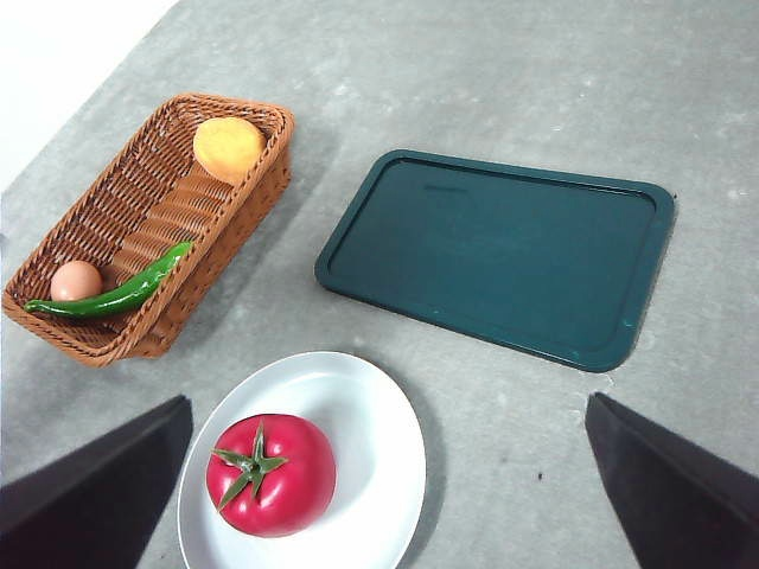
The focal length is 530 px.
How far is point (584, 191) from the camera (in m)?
0.437
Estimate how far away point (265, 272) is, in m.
0.505
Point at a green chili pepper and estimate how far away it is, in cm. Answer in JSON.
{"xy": [120, 291], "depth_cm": 49.5}
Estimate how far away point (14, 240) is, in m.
0.660
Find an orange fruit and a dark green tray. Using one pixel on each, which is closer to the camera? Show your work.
Orange fruit: pixel (228, 147), depth: about 51.1 cm
Dark green tray: pixel (498, 254), depth: about 43.1 cm
Compare the depths: 43.1 < 51.1
Closer to the camera: dark green tray
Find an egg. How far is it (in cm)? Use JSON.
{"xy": [75, 281], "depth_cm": 50.8}
